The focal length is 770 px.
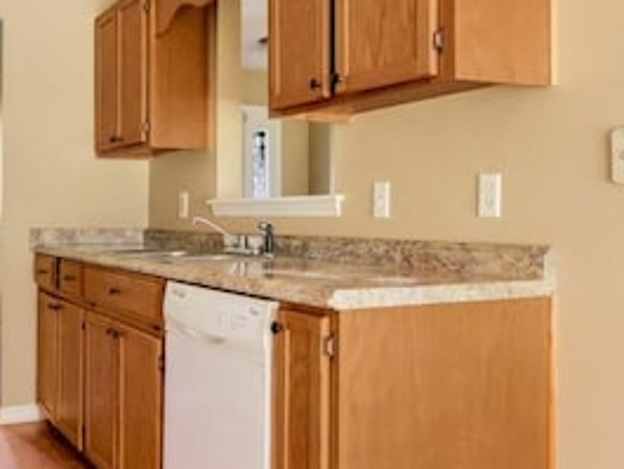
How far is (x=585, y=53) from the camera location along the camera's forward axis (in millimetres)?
1814

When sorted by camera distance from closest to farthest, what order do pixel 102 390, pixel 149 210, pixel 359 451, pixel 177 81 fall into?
pixel 359 451, pixel 102 390, pixel 177 81, pixel 149 210

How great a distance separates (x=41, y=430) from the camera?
366cm

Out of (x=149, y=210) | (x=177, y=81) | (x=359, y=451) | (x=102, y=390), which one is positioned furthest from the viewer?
(x=149, y=210)

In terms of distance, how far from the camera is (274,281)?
1747mm

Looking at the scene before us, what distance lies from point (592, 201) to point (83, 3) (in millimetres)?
3053

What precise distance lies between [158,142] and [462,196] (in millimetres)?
1721

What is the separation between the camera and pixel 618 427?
1.73 metres

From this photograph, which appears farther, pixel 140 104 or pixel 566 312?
pixel 140 104

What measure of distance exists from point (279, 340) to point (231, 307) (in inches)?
8.3

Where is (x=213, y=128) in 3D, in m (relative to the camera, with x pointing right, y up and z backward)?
(-0.45, 0.47, -3.44)

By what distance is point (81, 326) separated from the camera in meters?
3.00

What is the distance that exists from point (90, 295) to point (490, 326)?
5.53ft

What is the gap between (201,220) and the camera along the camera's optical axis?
3.47 metres

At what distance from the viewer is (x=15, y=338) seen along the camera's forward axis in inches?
149

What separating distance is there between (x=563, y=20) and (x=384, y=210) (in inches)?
29.0

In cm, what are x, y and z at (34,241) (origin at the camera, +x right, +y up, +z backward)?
(-143, -4, -382)

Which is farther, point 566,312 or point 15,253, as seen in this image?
point 15,253

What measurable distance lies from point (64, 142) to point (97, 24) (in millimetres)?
630

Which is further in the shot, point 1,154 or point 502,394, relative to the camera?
point 1,154

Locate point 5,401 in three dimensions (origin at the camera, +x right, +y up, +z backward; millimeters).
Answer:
(-1569, -858, -3743)

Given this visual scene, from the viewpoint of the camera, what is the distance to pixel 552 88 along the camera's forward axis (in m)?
1.88

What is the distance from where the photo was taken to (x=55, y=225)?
12.8 feet
